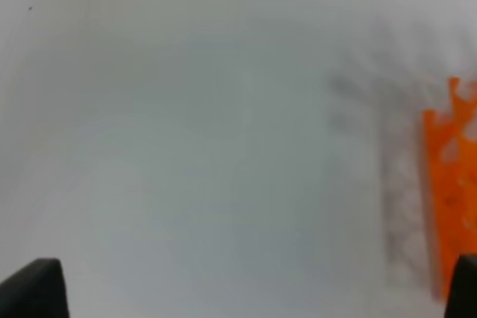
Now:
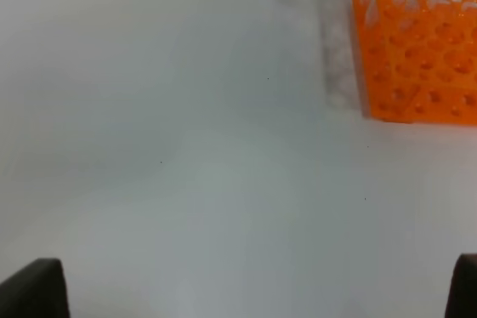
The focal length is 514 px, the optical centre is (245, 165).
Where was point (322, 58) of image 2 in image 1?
[383, 207]
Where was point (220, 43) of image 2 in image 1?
[257, 192]
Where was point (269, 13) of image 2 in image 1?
[318, 139]
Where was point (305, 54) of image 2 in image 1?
[362, 203]
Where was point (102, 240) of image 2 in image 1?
out of view
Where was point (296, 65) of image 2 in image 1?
[350, 220]
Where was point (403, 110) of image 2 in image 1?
out of view
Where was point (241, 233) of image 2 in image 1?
out of view
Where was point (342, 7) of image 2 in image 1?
[409, 125]
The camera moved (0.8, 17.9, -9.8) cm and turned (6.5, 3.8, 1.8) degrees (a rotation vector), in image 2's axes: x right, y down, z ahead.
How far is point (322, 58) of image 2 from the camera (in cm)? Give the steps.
Match in image 1: (383, 207)
Lens distortion: small
With the camera's turn undone = (383, 207) rotated by (-6.5, -3.8, -1.8) degrees = (351, 262)
Disparity in y = 262 - 58 = 204 px
Pixels from centre = 262 - 165 = 97 px
Depth = (focal length × move down - pixels from centre × move ahead) / disparity = (514 × 17.9 - 97 × (-9.8)) / 204 = (9200.6 - (-950.6)) / 204 = 10151.2 / 204 = 49.8 cm
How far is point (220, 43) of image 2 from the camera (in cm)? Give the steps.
Match in image 1: (257, 192)
Lens distortion: small
With the camera's turn undone = (257, 192) rotated by (-6.5, -3.8, -1.8) degrees = (225, 251)
Disparity in y = 251 - 43 = 208 px
Pixels from centre = 251 - 165 = 86 px
Depth = (focal length × move down - pixels from centre × move ahead) / disparity = (514 × 17.9 - 86 × (-9.8)) / 208 = (9200.6 - (-842.8)) / 208 = 10043.4 / 208 = 48.3 cm
